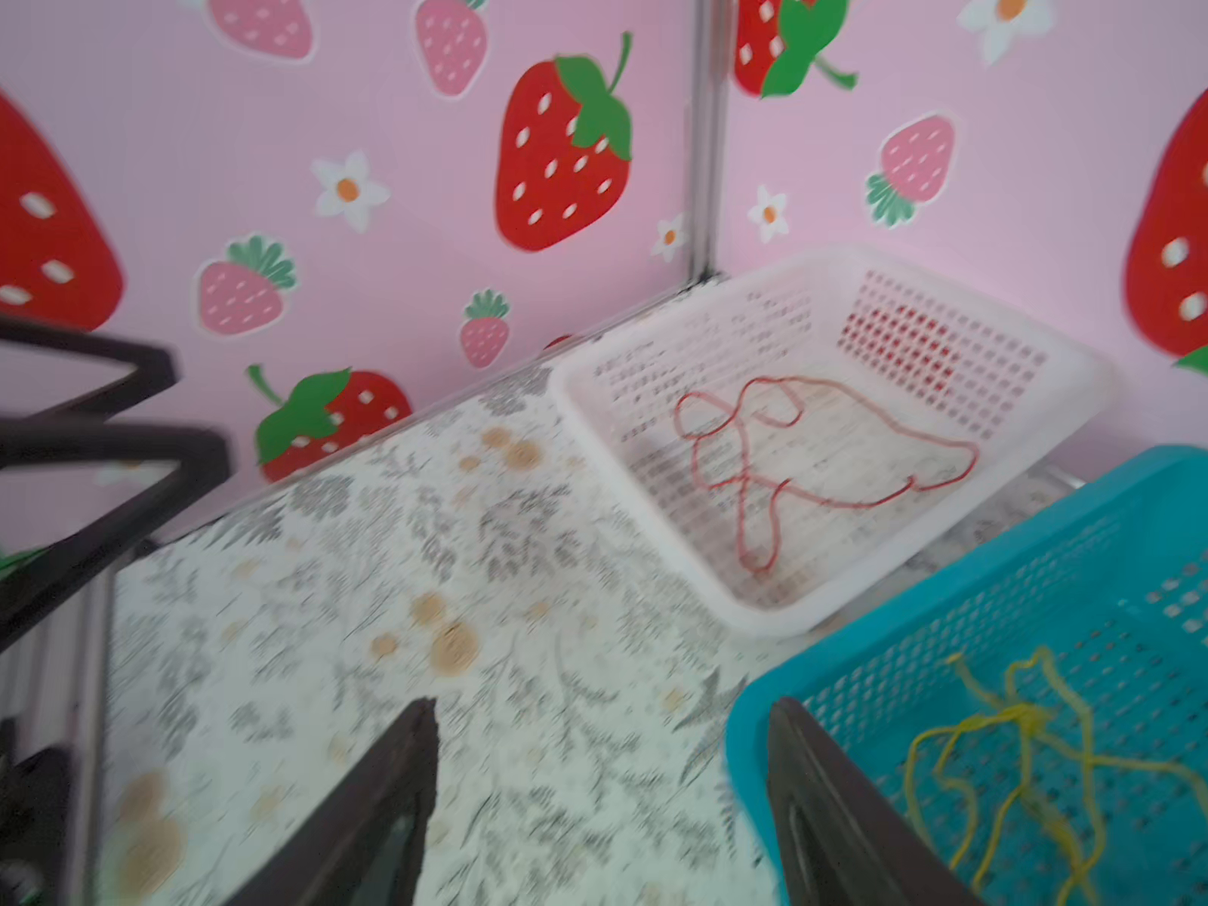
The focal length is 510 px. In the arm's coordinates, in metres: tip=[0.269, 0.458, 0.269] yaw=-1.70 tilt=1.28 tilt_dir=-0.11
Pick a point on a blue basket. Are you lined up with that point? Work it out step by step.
Blue basket: at (1172, 577)
Spot straight below the gripper: below the image
Offset right in the image ≈ 0.350 m
Offset up in the image ≈ 0.140 m
Image right, in the arm's axes = (cos(yaw), sin(yaw)) = (cos(-1.70), sin(-1.70)) = (-0.129, -0.992)
Image up, in the arm's axes = (-sin(yaw), cos(yaw)) = (0.992, -0.129)
Move = offset right * image right + offset up * image up = 0.350 * (-0.129, -0.992) + 0.140 * (0.992, -0.129) = (0.094, -0.365) m
New position = tip + move = (0.269, 0.458) + (0.094, -0.365) = (0.363, 0.093) m
Distance to move = sqrt(0.094^2 + (-0.365)^2) = 0.377 m
Lined up (within 0.02 m)? 0.377 >= 0.02, so no
